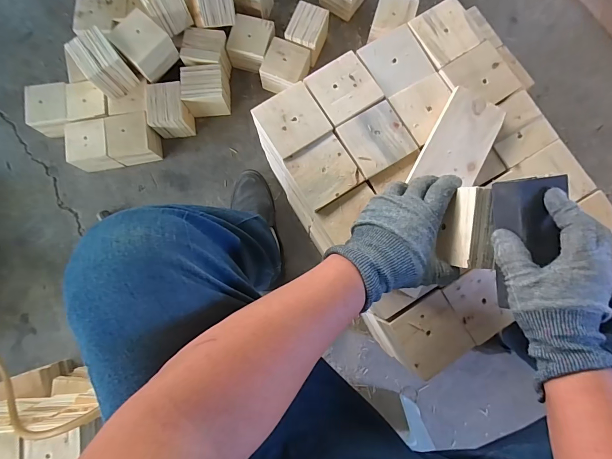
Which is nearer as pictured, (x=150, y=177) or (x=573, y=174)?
(x=573, y=174)

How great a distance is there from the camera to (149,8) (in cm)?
71.9

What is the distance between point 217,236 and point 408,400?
602 mm

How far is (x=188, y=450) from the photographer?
0.661 feet

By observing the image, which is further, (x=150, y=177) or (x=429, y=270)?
(x=150, y=177)

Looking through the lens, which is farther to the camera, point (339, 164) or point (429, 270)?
point (339, 164)

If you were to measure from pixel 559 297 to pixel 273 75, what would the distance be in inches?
27.29

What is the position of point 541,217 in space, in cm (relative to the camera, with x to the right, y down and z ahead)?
(24.9, -1.3, 35.5)

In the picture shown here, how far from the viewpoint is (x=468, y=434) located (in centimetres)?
73.2

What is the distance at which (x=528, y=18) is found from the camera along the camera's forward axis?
0.881m

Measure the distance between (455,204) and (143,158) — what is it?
2.350ft

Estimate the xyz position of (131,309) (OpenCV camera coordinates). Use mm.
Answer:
(-140, 64, 270)

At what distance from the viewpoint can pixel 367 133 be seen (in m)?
0.504

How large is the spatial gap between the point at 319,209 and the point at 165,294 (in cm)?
26.7

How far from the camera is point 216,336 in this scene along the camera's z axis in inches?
10.43

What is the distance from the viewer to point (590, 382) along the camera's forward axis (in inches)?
11.38

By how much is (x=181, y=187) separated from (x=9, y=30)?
2.321 ft

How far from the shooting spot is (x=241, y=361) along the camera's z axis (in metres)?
0.250

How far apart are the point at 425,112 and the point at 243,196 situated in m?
0.418

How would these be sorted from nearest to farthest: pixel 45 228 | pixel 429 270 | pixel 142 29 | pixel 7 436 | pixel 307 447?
pixel 307 447
pixel 429 270
pixel 7 436
pixel 142 29
pixel 45 228

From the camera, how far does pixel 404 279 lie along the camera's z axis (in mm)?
360

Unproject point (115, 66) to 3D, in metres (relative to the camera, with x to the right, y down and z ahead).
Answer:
(-0.403, -0.344, 0.710)

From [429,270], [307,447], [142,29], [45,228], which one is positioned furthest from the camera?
[45,228]
